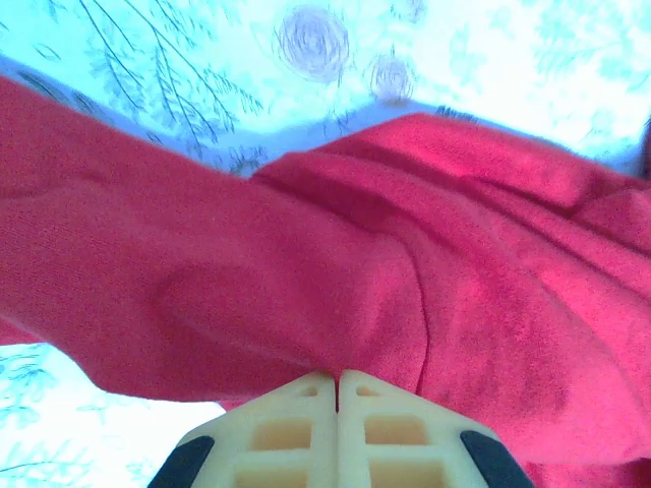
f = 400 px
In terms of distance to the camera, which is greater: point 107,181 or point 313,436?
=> point 107,181
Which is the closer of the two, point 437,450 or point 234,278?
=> point 437,450
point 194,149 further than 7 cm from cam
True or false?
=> True.
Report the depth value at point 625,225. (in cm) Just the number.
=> 19.3
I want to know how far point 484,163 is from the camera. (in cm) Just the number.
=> 19.3
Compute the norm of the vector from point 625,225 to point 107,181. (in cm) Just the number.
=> 23.0
